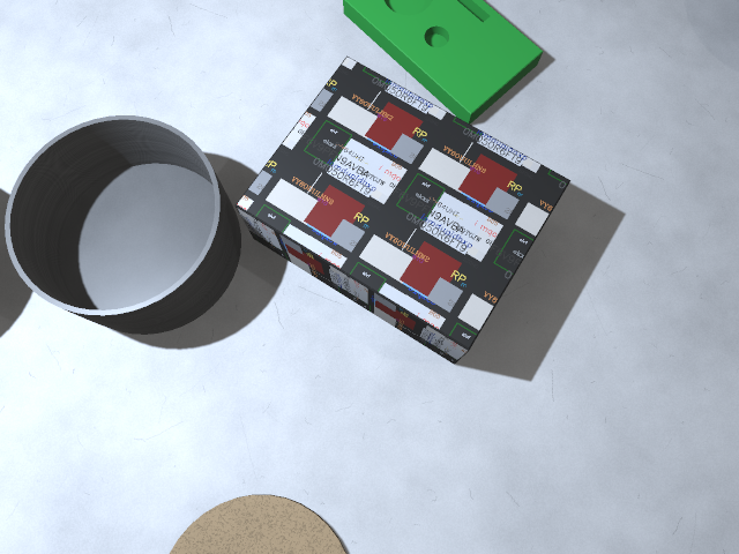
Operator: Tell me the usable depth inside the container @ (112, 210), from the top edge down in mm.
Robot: 46
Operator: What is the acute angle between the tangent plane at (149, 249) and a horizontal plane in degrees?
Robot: 0
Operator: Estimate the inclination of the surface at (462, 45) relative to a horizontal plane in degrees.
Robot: 0
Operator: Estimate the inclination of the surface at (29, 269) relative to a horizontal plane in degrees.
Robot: 89
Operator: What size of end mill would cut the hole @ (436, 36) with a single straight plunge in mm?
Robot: 14
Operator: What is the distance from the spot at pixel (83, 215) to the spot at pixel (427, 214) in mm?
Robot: 187
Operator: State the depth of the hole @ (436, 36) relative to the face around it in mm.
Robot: 7
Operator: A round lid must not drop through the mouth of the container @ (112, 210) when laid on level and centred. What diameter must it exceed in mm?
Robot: 94
